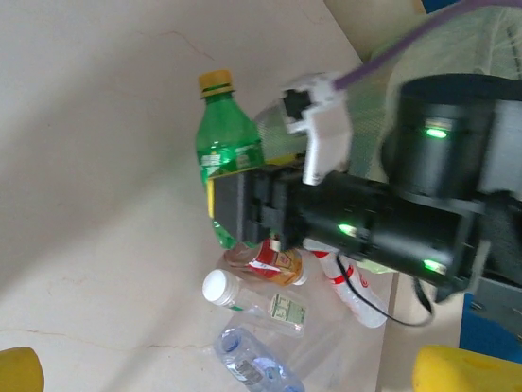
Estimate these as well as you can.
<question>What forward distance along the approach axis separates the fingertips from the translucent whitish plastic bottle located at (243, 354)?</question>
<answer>~25.4 cm</answer>
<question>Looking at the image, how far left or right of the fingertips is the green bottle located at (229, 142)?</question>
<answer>right: 0.5 cm</answer>
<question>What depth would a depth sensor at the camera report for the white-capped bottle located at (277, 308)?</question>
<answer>~45.7 cm</answer>
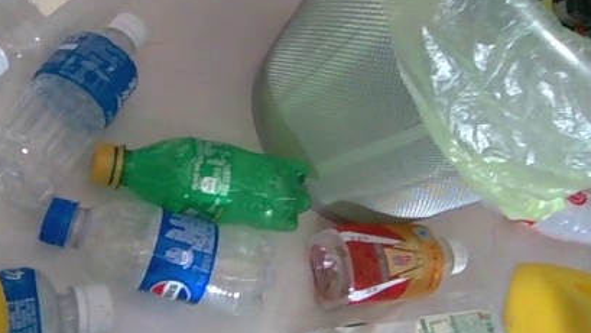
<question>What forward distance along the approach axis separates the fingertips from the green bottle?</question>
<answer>~25.9 cm</answer>
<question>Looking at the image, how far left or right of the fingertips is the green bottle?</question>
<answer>left: 2.3 cm</answer>
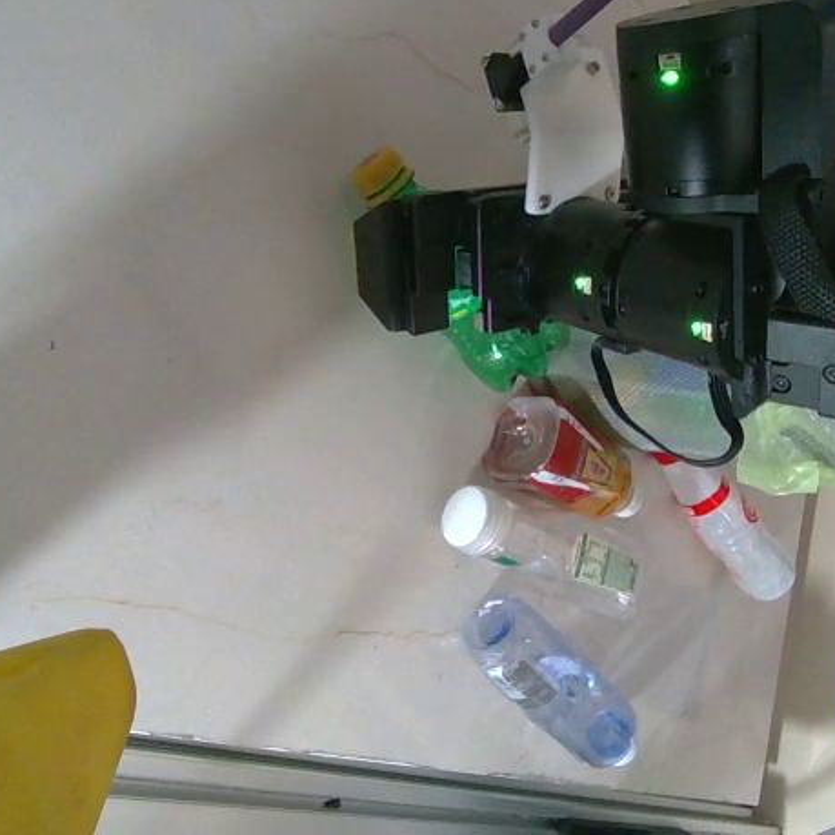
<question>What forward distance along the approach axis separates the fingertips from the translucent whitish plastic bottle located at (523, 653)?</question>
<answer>~25.3 cm</answer>
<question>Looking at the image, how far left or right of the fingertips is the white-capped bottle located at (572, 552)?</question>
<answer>right: 5.8 cm</answer>
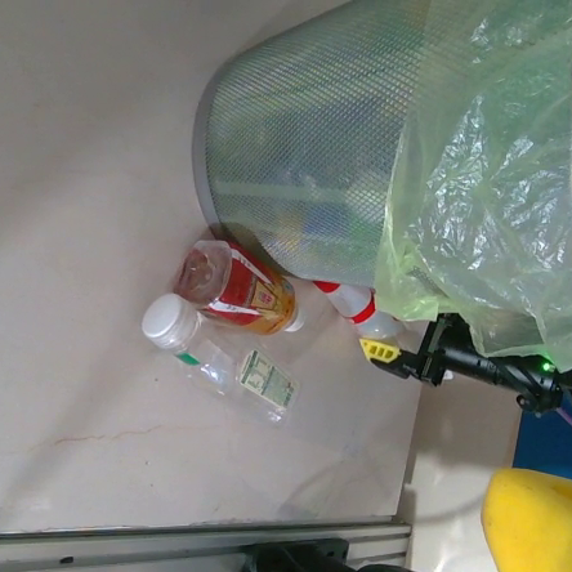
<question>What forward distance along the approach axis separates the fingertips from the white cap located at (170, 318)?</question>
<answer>~26.1 cm</answer>
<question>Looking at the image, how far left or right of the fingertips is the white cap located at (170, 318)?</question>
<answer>left: 4.0 cm</answer>
